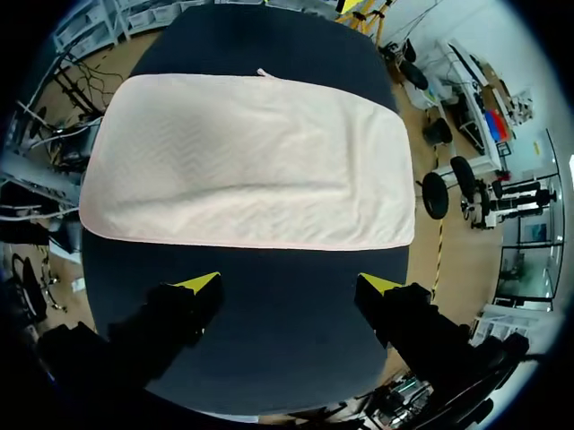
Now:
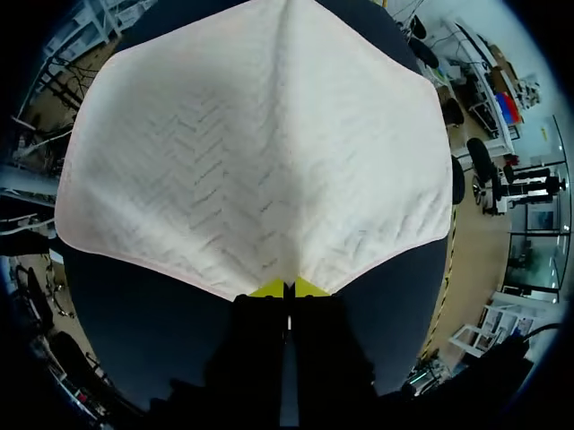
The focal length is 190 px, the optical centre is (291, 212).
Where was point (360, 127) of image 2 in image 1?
[326, 156]
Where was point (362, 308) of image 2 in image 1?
[326, 295]
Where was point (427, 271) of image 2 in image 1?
[386, 272]
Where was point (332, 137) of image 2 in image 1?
[303, 165]
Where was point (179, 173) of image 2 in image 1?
[195, 186]
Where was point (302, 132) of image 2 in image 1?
[282, 161]
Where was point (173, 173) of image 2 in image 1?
[190, 185]
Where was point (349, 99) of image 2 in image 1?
[320, 134]
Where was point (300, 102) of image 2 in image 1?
[282, 138]
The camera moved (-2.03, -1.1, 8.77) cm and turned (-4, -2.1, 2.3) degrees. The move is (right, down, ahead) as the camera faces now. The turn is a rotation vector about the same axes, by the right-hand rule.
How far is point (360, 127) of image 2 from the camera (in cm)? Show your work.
In image 1: (326, 156)
Lens distortion: too large to triangulate
Depth by eye ≈ 21.3 cm
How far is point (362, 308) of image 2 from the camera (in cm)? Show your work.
In image 1: (326, 295)
Lens distortion: too large to triangulate
Depth by eye ≈ 21.7 cm
